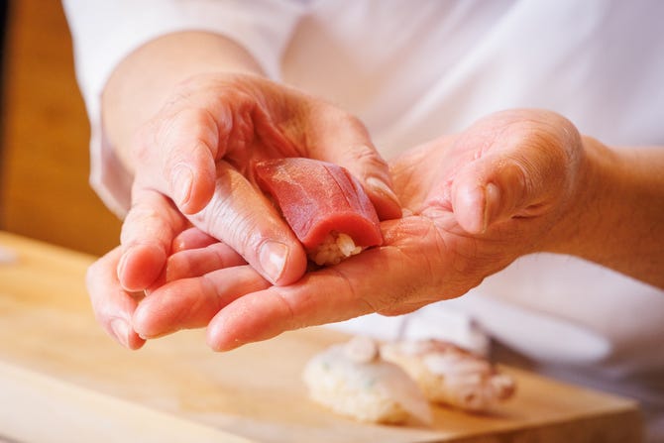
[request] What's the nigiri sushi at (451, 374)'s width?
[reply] 26 mm.
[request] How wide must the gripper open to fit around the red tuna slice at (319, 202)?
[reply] 28 mm.
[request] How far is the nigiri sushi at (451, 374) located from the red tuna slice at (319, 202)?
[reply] 152 mm.
